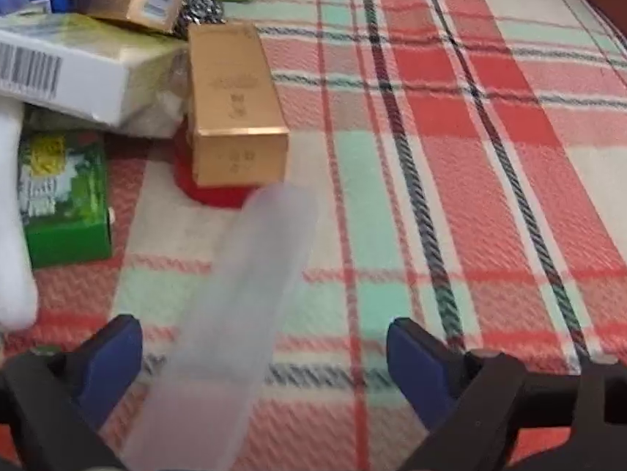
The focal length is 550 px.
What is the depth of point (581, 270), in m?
0.20
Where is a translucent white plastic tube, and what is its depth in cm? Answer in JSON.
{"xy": [193, 421], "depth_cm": 14.8}
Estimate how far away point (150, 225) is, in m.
0.20
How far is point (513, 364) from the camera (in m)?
0.09
